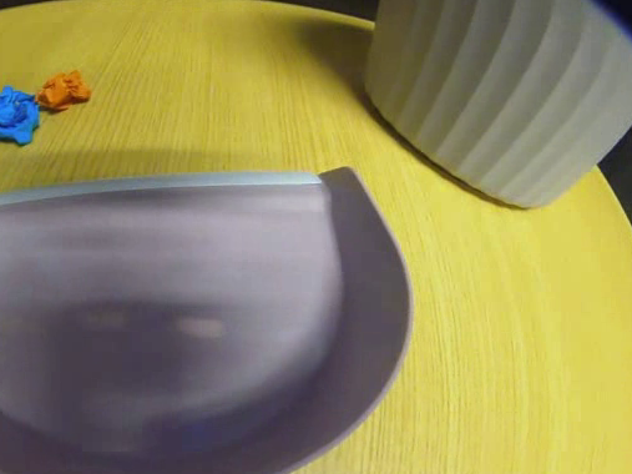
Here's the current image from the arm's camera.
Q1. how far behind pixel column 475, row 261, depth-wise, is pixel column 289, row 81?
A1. Approximately 6.5 centimetres

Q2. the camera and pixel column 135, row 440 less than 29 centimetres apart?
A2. Yes

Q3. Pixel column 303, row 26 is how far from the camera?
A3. Approximately 40.3 centimetres

